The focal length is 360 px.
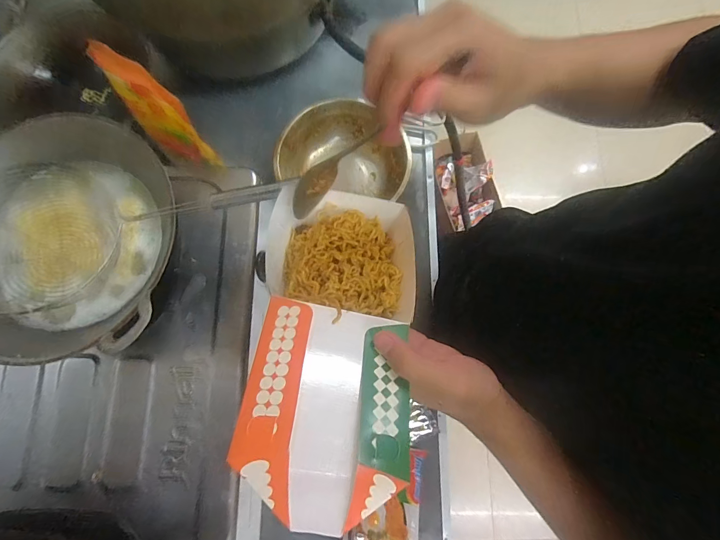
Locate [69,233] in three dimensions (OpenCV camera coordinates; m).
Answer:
(-0.353, -0.044, 0.435)

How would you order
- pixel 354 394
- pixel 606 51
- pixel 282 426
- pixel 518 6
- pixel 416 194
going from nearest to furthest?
pixel 282 426 < pixel 354 394 < pixel 606 51 < pixel 416 194 < pixel 518 6

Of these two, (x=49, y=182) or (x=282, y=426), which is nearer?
(x=282, y=426)

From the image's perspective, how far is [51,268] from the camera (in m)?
0.422

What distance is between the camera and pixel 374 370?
24.9cm

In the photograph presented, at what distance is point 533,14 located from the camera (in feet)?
7.148

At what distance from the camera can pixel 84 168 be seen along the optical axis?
0.450 m

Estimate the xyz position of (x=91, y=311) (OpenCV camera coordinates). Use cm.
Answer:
(-31.5, 4.8, 41.9)

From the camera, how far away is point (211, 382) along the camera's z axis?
0.471 m

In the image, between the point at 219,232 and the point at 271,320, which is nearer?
the point at 271,320

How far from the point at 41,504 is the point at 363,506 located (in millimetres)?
452

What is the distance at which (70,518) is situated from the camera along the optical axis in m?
0.403

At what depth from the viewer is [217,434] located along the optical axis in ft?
1.487

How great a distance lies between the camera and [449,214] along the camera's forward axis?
4.340ft

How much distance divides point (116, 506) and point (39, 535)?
0.078 meters

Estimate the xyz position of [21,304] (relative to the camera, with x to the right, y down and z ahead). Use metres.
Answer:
(-0.381, 0.039, 0.404)

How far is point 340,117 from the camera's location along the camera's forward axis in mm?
601

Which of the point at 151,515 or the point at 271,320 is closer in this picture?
the point at 271,320

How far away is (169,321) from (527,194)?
122.3cm

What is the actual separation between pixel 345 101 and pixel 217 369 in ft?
1.491

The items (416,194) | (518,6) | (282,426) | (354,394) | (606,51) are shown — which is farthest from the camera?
(518,6)

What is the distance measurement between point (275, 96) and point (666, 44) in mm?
568

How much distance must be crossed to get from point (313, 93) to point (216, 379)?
1.773 ft
